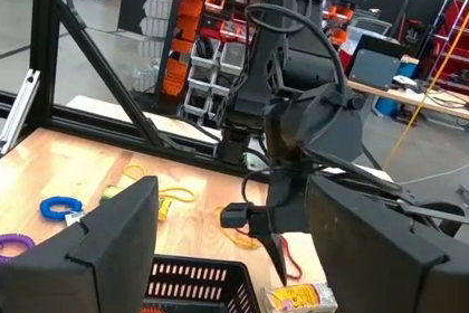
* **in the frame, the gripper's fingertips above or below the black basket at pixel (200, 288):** Above.
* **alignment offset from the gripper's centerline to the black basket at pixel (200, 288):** Left 0.7cm and down 24.7cm.
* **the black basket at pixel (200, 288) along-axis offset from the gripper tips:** 21.1cm.
